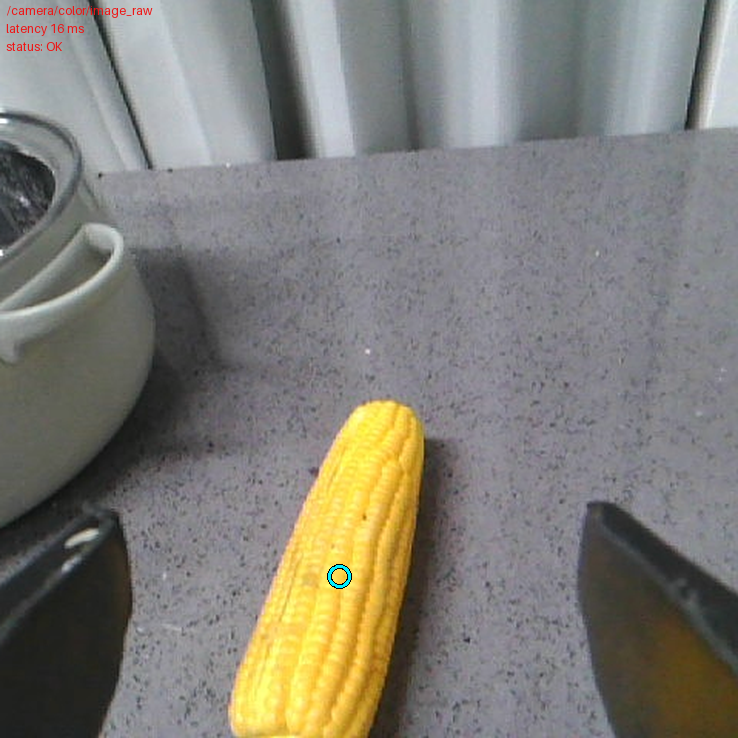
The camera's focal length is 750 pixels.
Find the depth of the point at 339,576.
27.7 centimeters
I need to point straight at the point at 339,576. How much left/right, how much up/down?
0.3 centimeters to the left, 10.3 centimeters down
